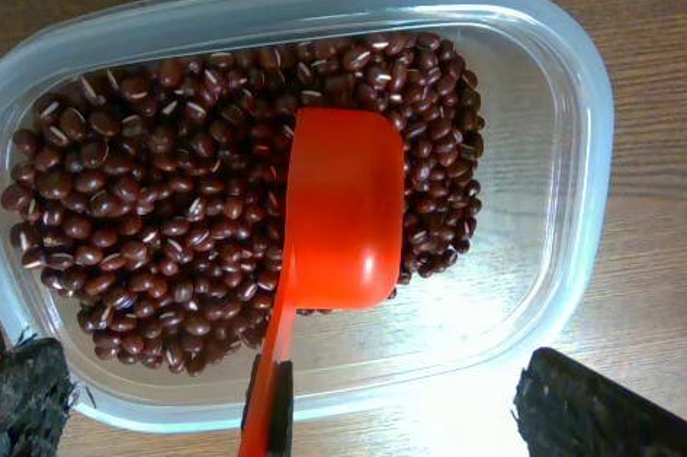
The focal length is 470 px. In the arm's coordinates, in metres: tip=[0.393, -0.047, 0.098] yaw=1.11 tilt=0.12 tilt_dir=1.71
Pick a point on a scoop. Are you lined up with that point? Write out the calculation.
Scoop: at (344, 200)
Going straight down, the gripper lands at: (289, 288)
Gap right in the picture ≈ 0.014 m
Gap up in the picture ≈ 0.023 m
Picture right, in the arm's axes = (cos(yaw), sin(yaw)) = (cos(1.11), sin(1.11)) = (0.445, 0.896)
Picture up, in the arm's axes = (-sin(yaw), cos(yaw)) = (-0.896, 0.445)
Move = gap right × picture right + gap up × picture up = 0.014 × (0.445, 0.896) + 0.023 × (-0.896, 0.445) = (-0.014, 0.023) m
Target = tip + move = (0.393, -0.047) + (-0.014, 0.023) = (0.379, -0.024) m
Distance to move = √((-0.014)² + 0.023²) = 0.027 m
Lined up (within 0.02 m)? 0.027 ≥ 0.02, so no
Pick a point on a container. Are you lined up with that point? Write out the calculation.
Container: at (452, 335)
Going straight down, the gripper lands at: (289, 288)
Gap right in the picture ≈ 0.085 m
Gap up in the picture ≈ -0.081 m
Picture right, in the arm's axes = (cos(yaw), sin(yaw)) = (cos(1.11), sin(1.11)) = (0.445, 0.896)
Picture up, in the arm's axes = (-sin(yaw), cos(yaw)) = (-0.896, 0.445)
Move = gap right × picture right + gap up × picture up = 0.085 × (0.445, 0.896) + (-0.081) × (-0.896, 0.445) = (0.110, 0.040) m
Target = tip + move = (0.393, -0.047) + (0.110, 0.040) = (0.503, -0.007) m
Distance to move = √(0.110² + 0.040²) = 0.117 m
Lined up (within 0.02 m)? 0.117 ≥ 0.02, so no
